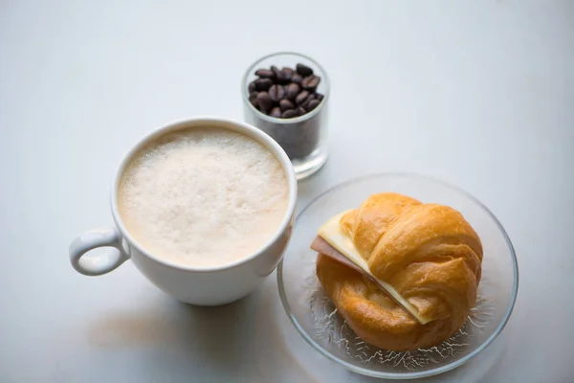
**Question:** Not the pixel distance, the real one: how far is the white ceramic cup @ x=181, y=274 from the croissant @ x=409, y=268? Measure in cm. Just the number.
**Answer:** 12.9

**Question:** What's the depth to the croissant @ x=409, y=268? Measure in cm. Just the number.
**Answer:** 60.1

**Question:** depth of the ham slice @ x=364, y=271
Measure in cm. Just the number.
**Answer:** 61.0

**Question:** Give me the width of the white ceramic cup @ x=181, y=274, please. Measure in cm. Just the number.
**Answer:** 9.9

**Question:** Looking at this picture, how long is the ham slice @ x=364, y=271? Measure in cm. Just the number.
**Answer:** 8.2

